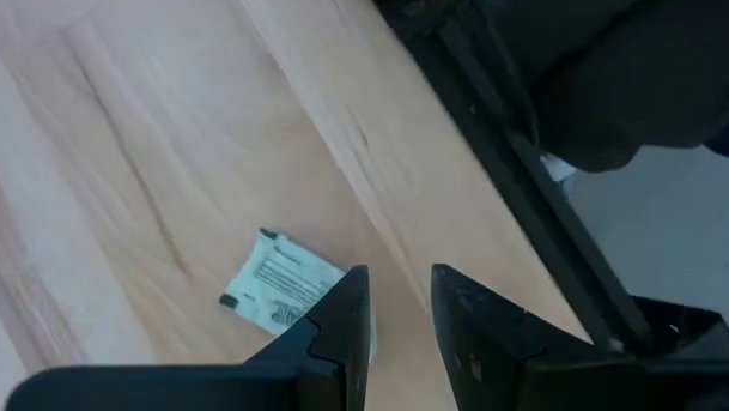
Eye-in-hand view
Prompt: At what distance from the camera does the spot at (459, 319) appear? [inches]
Response: The depth at the spot at (459, 319) is 3.3 in.

Prompt: Find the distance between the spot at (611, 91) and the camera. [inches]
Response: Relative to the camera, the spot at (611, 91) sits at a depth of 5.6 in.

Prompt: i need the depth for the spot at (62, 155)
[inches]
Response: Looking through the camera, the spot at (62, 155) is about 5.8 in away.

Prompt: Depth of the spot at (448, 58) from the viewer? [inches]
Response: The distance between the lens and the spot at (448, 58) is 5.6 in.

Prompt: What is the distance between the camera and the spot at (431, 50)? [inches]
Response: The depth of the spot at (431, 50) is 5.6 in.

